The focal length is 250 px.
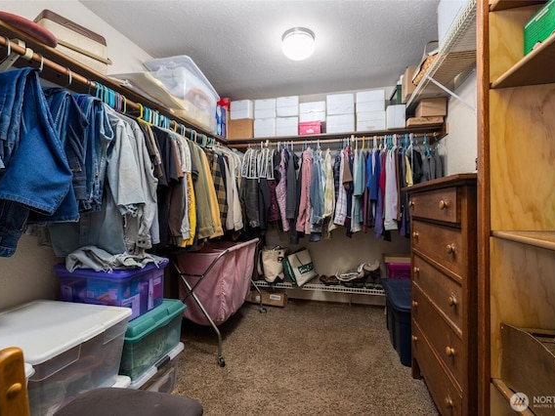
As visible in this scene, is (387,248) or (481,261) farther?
(387,248)

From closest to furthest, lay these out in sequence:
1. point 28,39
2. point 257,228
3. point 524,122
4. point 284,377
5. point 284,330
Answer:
point 524,122, point 28,39, point 284,377, point 284,330, point 257,228

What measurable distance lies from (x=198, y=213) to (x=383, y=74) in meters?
2.09

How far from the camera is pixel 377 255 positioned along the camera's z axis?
2549 millimetres

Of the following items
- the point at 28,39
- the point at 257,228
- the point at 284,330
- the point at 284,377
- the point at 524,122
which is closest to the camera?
the point at 524,122

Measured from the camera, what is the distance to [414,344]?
1340mm

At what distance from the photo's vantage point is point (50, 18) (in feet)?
3.88

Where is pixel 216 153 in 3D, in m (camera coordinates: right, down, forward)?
(-0.48, -0.43, 2.00)

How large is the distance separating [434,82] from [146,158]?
184cm

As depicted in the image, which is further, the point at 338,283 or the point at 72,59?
the point at 338,283

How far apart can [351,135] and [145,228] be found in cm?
189

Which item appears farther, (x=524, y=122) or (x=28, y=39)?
(x=28, y=39)

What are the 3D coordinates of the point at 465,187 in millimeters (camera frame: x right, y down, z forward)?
(634, -67, 818)

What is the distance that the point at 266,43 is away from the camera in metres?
1.90

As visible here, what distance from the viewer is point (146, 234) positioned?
128 centimetres

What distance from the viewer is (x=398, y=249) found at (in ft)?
8.20

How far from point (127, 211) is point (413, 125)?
2.18 metres

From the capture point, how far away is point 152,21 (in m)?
1.74

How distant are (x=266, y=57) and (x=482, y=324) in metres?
2.20

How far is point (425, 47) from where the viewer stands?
5.67 feet

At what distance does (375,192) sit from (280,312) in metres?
1.41

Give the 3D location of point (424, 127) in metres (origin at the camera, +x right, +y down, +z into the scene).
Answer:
(1.27, -0.69, 2.10)

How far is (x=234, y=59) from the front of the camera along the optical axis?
212 centimetres
